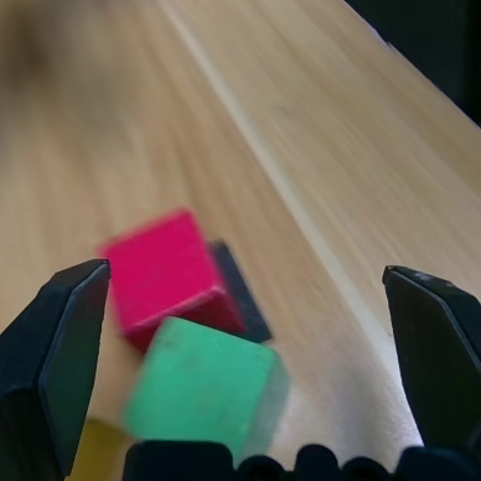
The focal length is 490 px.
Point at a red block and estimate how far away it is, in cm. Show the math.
Pixel: (165, 273)
Endpoints: (116, 313), (218, 268)
Size in pixels = √((218 − 116)² + (313 − 268)²) = 111 px
True size ≈ 3.8 cm
Distance = focal length × true size / size in pixels = 490 × 3.8 / 111 = 16.8 cm
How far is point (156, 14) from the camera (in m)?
0.328
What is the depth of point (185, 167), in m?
0.248
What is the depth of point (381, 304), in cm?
18.4
